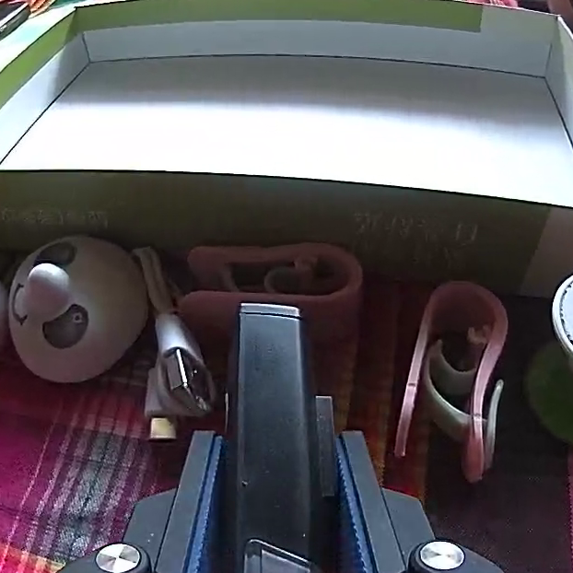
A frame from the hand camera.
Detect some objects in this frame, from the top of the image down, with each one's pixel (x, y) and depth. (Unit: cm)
- pink plastic clip: [324, 281]; 15.2 cm
- white round device: [76, 305]; 14.3 cm
- pink plastic clip: [469, 309]; 13.8 cm

